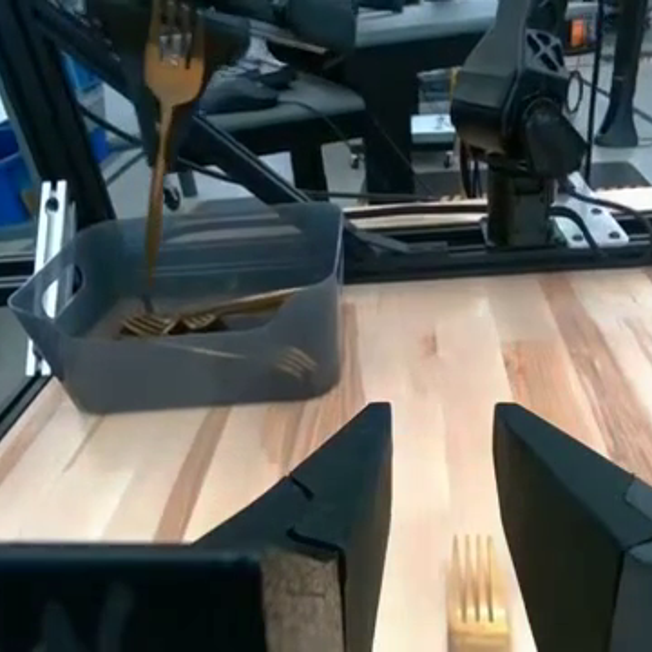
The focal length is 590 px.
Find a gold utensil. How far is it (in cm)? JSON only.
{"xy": [479, 604], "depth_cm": 25.3}
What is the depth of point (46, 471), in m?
0.35
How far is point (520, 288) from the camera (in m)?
0.49
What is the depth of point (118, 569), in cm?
3.5
